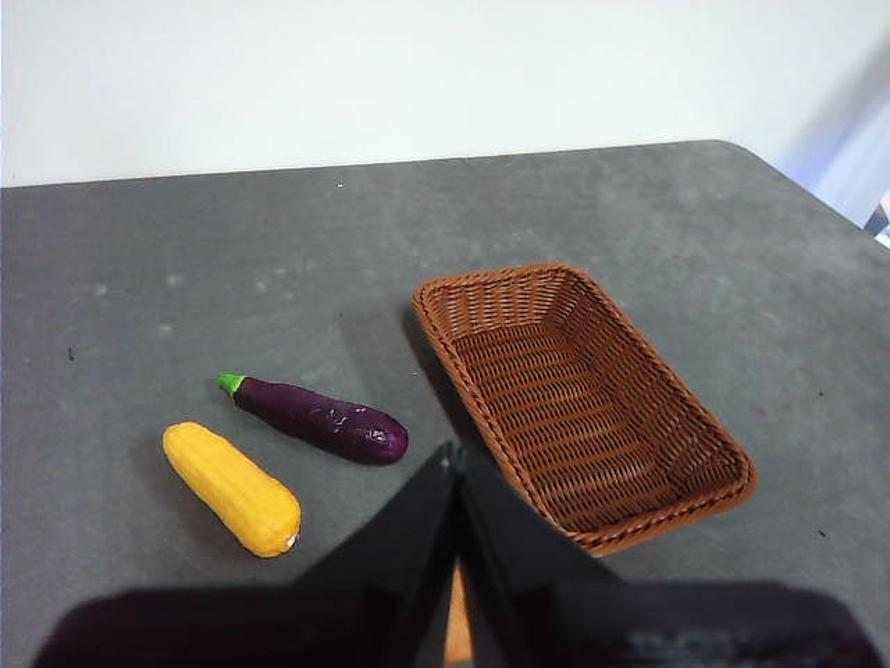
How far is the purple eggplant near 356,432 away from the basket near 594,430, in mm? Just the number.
216
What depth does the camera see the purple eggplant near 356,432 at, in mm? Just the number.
487
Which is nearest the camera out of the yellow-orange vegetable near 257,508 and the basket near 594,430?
yellow-orange vegetable
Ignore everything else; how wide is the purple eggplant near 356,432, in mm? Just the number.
36
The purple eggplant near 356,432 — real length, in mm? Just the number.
162
